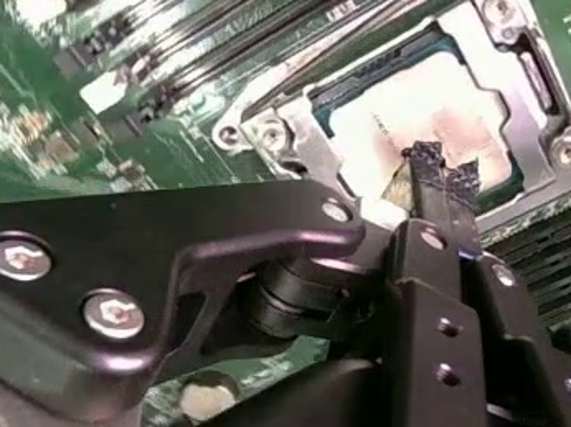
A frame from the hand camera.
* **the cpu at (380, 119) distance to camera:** 177 mm
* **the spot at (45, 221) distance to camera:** 82 mm
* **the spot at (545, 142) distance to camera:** 179 mm
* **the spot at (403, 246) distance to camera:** 114 mm
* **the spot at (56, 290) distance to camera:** 73 mm
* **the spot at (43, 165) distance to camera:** 204 mm
